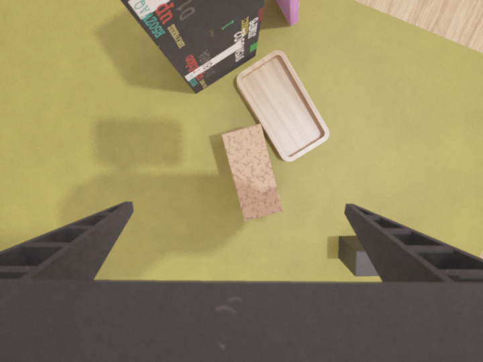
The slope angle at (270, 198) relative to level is 0 degrees.
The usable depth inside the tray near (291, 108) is 0.8 centimeters.
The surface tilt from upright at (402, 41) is 90 degrees.
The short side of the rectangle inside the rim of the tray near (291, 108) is 4.0 centimeters.
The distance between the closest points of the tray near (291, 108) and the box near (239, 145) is 0.4 centimeters.
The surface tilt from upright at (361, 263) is 90 degrees.
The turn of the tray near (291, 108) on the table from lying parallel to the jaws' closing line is 57 degrees.
